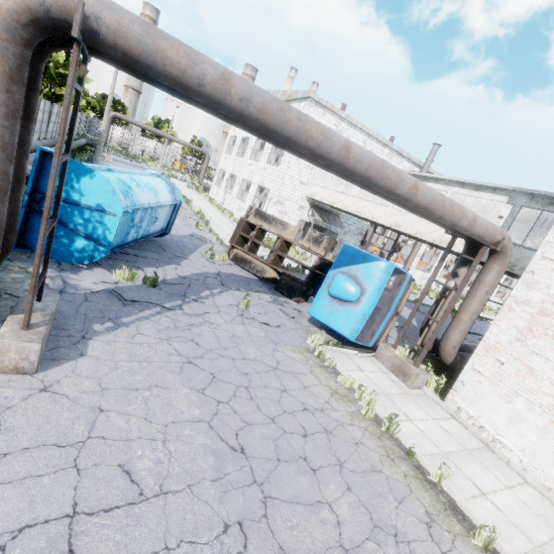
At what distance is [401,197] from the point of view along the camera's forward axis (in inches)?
274

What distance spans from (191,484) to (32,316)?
3.83 m

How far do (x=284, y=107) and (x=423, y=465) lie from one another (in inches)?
291

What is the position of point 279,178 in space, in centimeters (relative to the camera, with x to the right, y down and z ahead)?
(23, -773, 2521)

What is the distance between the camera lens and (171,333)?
7.66 m

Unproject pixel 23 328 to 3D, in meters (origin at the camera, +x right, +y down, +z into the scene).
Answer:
(-3.98, 0.81, 4.97)

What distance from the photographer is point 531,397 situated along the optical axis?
7.85 metres

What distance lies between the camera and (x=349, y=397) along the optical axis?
7952 mm

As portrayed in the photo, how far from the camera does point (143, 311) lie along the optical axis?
319 inches

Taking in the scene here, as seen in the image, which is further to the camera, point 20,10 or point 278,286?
point 278,286

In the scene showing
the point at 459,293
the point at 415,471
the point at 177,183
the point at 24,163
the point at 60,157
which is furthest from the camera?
the point at 177,183

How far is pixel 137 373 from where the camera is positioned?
19.4ft

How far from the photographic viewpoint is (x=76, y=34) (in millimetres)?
3716

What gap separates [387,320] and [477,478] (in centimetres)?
512

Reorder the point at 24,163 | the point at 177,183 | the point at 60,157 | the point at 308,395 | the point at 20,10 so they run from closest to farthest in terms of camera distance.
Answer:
1. the point at 20,10
2. the point at 60,157
3. the point at 24,163
4. the point at 308,395
5. the point at 177,183

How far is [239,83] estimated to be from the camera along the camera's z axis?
4.75 metres

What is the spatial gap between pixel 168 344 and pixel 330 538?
4.77 m

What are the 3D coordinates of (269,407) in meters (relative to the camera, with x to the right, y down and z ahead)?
(-0.16, 2.67, 6.42)

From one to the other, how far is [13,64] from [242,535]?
248 inches

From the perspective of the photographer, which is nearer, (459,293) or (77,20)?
(77,20)

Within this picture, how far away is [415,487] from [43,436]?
6.21 m

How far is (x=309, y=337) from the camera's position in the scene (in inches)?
398

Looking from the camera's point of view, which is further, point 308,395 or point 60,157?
point 308,395
